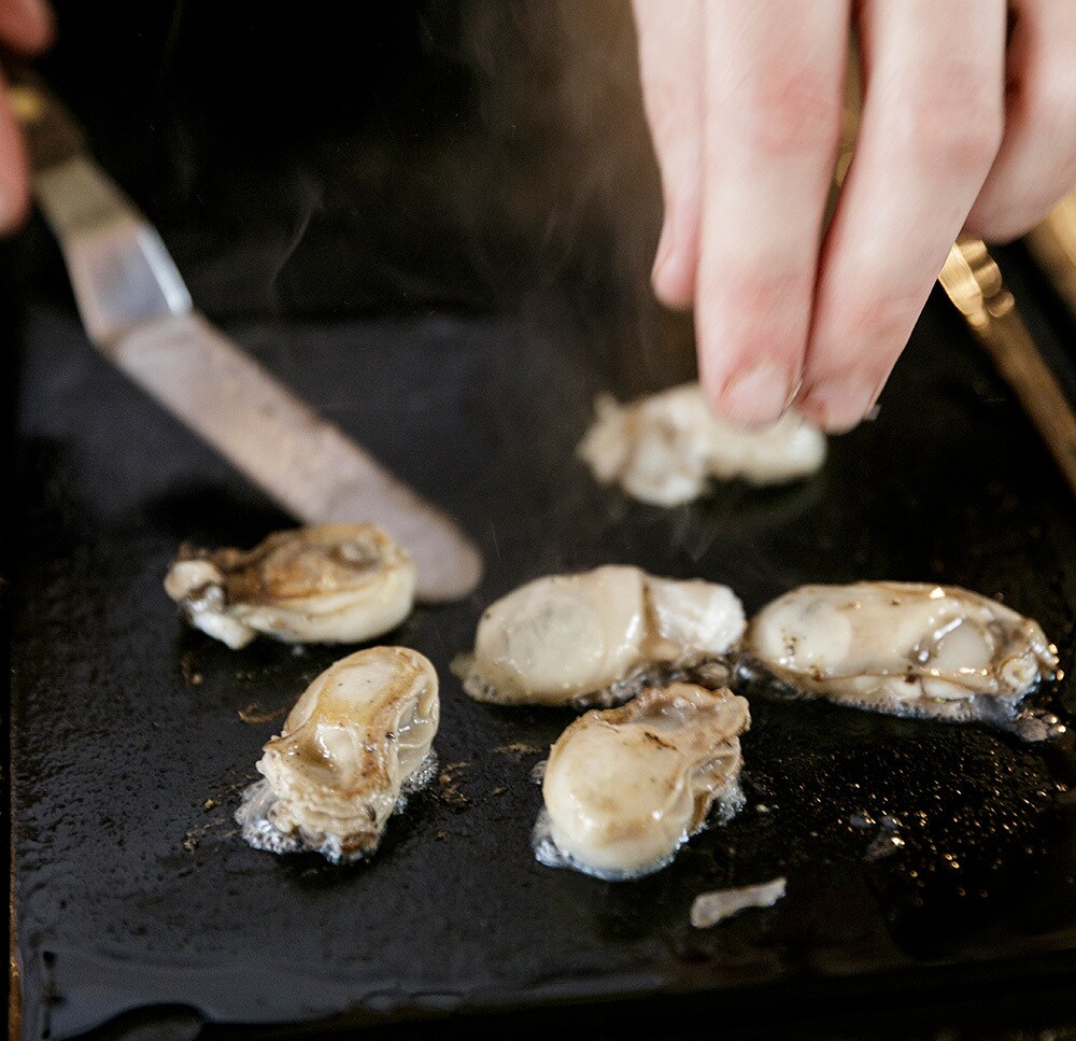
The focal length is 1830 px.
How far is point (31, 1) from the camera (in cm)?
38.2
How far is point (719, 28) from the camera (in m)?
0.255
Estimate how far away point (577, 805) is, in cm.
28.2
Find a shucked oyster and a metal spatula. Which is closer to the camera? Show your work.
Shucked oyster: pixel (904, 649), depth ≈ 31.5 cm
Metal spatula: pixel (214, 365), depth ≈ 38.8 cm
Comparison: 31.5 < 38.8
Closer: shucked oyster
